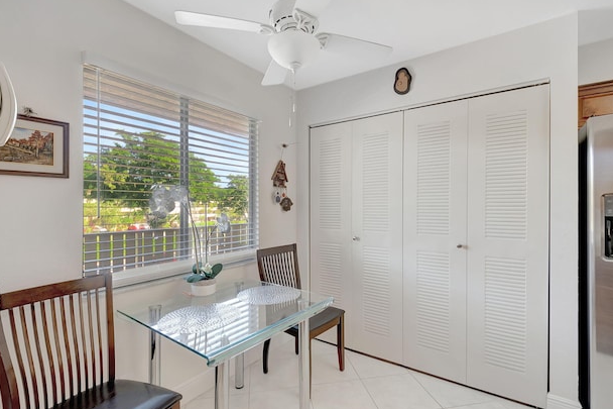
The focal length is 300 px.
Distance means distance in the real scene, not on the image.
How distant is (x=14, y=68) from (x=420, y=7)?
206cm

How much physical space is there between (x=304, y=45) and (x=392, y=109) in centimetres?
142

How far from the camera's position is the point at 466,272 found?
2.14 m

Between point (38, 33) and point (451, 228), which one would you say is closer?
point (38, 33)

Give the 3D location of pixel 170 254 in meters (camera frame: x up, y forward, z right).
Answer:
(-0.33, 1.99, -0.89)

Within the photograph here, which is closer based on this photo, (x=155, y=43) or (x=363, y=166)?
(x=155, y=43)

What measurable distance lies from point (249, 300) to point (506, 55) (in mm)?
2302

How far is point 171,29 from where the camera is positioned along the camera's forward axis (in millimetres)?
1932

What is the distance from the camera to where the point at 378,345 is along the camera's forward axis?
256 cm

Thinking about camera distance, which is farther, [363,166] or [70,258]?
[363,166]

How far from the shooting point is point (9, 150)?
1.31 meters

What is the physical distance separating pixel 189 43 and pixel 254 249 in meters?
1.62

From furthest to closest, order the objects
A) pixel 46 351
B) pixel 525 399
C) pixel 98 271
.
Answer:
pixel 525 399 > pixel 98 271 > pixel 46 351

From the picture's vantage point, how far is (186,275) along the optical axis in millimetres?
2021

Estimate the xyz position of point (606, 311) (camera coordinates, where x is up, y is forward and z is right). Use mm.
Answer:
(-593, 1632, 1667)

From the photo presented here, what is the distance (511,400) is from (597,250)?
1.13 m

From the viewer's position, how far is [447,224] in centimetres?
221

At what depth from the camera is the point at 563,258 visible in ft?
5.87

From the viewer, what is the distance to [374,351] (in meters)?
2.58

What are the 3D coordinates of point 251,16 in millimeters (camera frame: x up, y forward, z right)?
(1141, 1813, -332)

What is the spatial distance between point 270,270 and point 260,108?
1386 mm

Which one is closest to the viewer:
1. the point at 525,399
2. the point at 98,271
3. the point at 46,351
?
the point at 46,351

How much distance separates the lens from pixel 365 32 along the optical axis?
1979 mm
